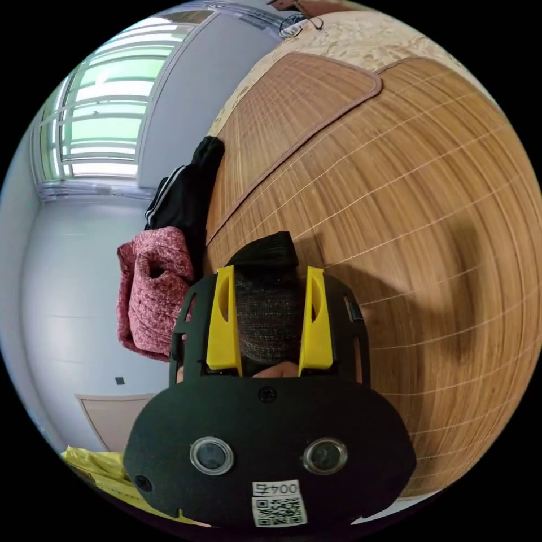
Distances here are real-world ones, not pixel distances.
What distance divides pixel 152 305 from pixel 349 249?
0.557 metres

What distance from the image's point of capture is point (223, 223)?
440mm

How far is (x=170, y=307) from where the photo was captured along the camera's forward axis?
45.1 centimetres

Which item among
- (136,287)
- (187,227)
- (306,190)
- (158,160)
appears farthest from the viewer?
(158,160)

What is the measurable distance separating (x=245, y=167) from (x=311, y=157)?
0.712 ft

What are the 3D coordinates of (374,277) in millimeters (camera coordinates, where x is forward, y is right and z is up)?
(156, 113, -1)

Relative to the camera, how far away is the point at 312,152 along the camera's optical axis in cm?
20.9

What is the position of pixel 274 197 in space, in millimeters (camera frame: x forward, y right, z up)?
(278, 2, 150)

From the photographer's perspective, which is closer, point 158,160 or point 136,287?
point 136,287

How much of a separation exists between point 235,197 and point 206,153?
0.346 m

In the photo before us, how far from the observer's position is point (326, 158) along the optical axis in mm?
192

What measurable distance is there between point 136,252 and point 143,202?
1973 mm

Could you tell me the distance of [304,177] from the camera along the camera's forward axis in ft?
0.735

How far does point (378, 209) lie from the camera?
0.484 ft

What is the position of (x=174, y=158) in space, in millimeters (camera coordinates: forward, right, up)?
(1426, -1248, 1483)

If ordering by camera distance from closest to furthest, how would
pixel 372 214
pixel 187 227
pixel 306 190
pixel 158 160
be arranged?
pixel 372 214 < pixel 306 190 < pixel 187 227 < pixel 158 160

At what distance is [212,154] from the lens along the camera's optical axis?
48.7 cm

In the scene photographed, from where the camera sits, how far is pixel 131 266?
0.575 meters

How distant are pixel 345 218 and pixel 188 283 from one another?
1.762 feet

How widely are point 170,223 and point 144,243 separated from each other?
0.134 metres

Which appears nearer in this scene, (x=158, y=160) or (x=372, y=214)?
(x=372, y=214)

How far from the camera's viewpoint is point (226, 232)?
43.3 cm

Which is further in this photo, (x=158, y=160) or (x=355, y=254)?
(x=158, y=160)
